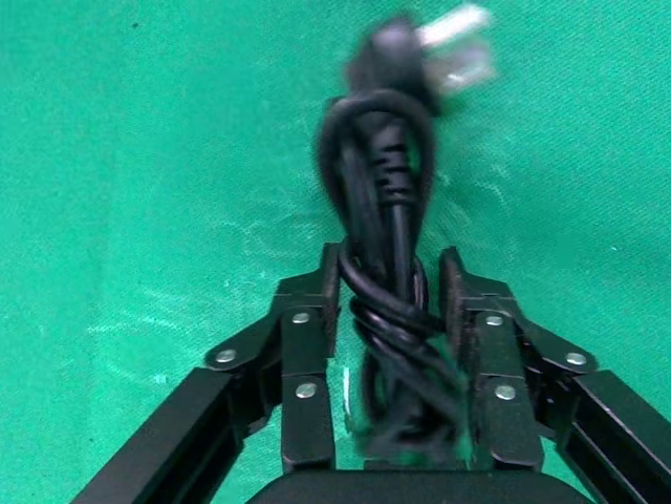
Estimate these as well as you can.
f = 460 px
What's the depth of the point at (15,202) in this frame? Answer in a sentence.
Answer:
The depth is 18.7 cm.
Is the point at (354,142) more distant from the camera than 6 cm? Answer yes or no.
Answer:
yes
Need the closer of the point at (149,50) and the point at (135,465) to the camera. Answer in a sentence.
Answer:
I'd say the point at (135,465).
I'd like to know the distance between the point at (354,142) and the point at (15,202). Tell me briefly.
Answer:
roughly 14.0 cm
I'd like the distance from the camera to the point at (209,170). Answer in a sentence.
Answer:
It's roughly 17.2 cm from the lens.
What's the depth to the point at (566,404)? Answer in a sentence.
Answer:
It's 10.1 cm away.
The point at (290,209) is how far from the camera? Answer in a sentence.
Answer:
That's 16.9 cm.
